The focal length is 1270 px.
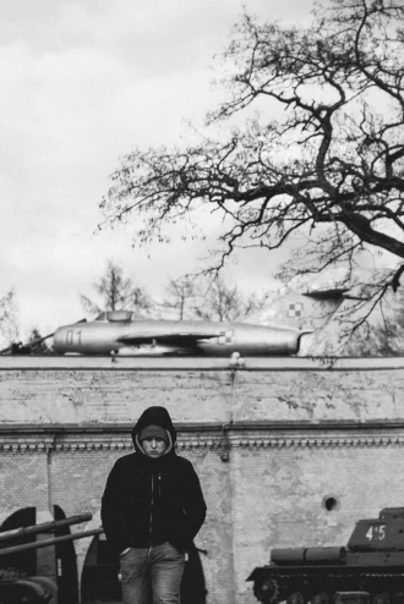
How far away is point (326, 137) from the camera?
671 inches

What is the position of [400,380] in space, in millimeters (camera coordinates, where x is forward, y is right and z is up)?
(35581, 5534, -2200)

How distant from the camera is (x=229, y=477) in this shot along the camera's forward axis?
111 feet

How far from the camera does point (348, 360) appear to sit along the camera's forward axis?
35937mm

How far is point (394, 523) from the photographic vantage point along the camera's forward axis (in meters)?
27.8

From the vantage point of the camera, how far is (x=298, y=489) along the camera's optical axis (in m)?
34.1

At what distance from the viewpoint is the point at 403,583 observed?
26.7m

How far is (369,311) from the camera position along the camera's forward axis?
16.8m

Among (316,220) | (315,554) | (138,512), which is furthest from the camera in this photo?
(315,554)

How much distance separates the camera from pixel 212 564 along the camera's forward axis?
109 ft

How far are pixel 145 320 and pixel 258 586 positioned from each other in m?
11.0

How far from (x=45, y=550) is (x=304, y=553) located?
638cm

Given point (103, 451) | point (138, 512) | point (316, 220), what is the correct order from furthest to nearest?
point (103, 451) > point (316, 220) > point (138, 512)

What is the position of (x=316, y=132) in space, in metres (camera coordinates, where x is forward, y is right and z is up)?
(17.15, 1.53, 2.26)

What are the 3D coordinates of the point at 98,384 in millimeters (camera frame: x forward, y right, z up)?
(34036, -2770, -2213)

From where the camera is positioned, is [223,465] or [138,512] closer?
[138,512]

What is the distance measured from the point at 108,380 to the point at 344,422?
6.49m

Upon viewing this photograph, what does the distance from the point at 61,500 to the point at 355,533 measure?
840 cm

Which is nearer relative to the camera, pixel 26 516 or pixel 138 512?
pixel 138 512

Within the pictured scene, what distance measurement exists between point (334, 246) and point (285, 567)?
13.5 metres

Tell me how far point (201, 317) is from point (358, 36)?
1534 inches

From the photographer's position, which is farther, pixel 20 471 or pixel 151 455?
pixel 20 471

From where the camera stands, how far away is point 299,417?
115 ft
